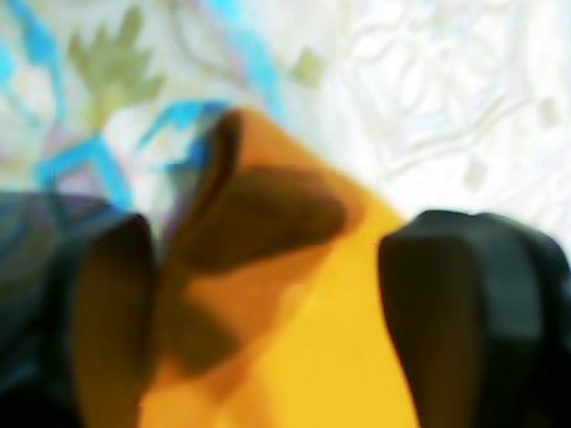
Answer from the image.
Q1. Could you estimate how far the surface at column 3, row 368 is from the camera? Use inches.
A1. 3.1 in

Q2. Determine the distance from the surface at column 3, row 368 to the surface at column 172, row 274. Use inches.
A2. 2.0 in

Q3. Okay, the surface at column 267, row 293 versus the surface at column 556, row 112: which one's closer to the camera?
A3. the surface at column 267, row 293

